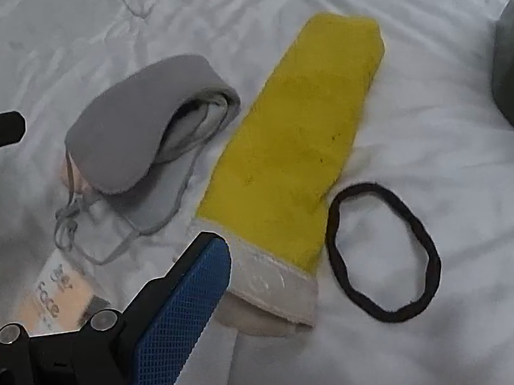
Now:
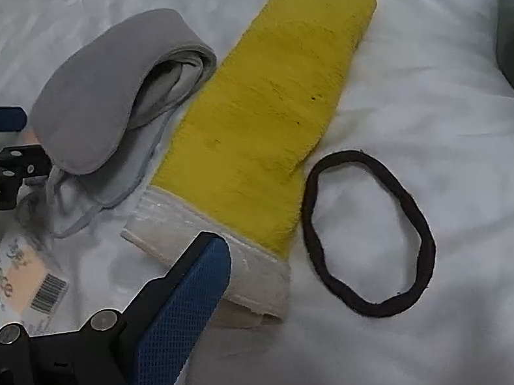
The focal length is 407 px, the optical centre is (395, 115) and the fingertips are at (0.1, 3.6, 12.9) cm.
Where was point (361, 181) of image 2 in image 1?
[376, 209]
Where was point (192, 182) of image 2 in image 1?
[233, 215]
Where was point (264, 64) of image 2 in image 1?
[288, 109]
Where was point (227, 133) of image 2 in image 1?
[259, 171]
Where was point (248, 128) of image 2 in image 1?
[277, 165]
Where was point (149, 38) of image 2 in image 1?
[178, 80]
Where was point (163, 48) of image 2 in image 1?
[190, 89]
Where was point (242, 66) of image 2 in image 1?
[268, 111]
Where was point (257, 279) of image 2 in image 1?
[291, 293]
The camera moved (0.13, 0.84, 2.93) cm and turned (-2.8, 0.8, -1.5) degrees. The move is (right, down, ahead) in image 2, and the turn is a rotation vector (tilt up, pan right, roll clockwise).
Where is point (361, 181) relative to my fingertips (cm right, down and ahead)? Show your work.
Same point in image 1: (376, 209)
Lens distortion: small
Corrected for the turn = (376, 209) rotated by (2.8, -0.8, 1.5) degrees = (368, 188)
Parallax in x = 368 - 361 = 7 px, too small to triangulate
Depth by eye ≈ 17.5 cm
Right of the camera = (x - centre x) * depth / focal length = (361 - 395) * 17.5 / 407 = -1.5 cm
Down from the camera = (y - centre y) * depth / focal length = (181 - 115) * 17.5 / 407 = 2.8 cm
Offset = (right, down, depth) - fingertips = (-1.5, 2.8, 17.5) - (0.1, 3.6, 12.9) = (-1.6, -0.8, 4.6) cm
Between the fingers? no
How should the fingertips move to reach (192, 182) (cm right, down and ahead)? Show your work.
Same point in image 1: (233, 215)
Lens distortion: too large to triangulate
Depth by eye ≈ 14.8 cm
Right of the camera ≈ -8.2 cm
Down from the camera ≈ 2.7 cm
Offset = (right, down, depth) - fingertips = (-8.2, 2.7, 14.8) - (0.1, 3.6, 12.9) = (-8.3, -0.9, 1.9) cm
Between the fingers? no
